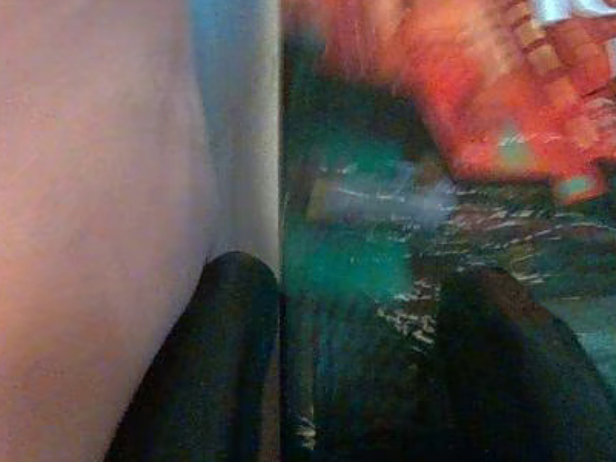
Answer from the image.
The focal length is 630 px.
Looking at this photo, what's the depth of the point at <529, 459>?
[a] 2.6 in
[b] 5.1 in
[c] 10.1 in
[a] 2.6 in
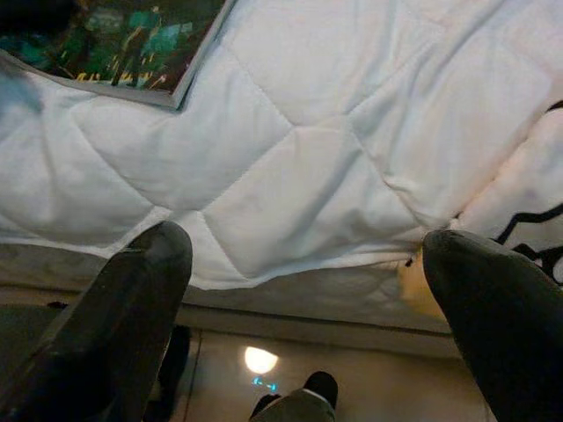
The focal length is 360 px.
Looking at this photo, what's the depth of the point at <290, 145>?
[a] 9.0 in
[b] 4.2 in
[a] 9.0 in
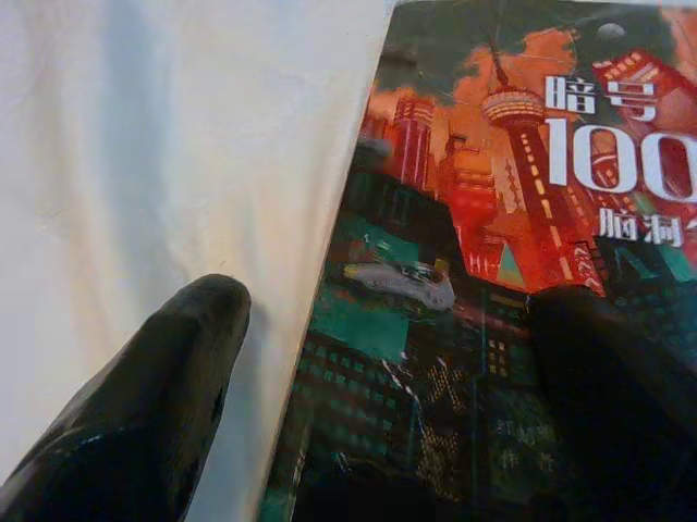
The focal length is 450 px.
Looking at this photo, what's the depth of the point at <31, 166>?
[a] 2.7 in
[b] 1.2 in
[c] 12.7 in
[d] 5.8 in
[d] 5.8 in
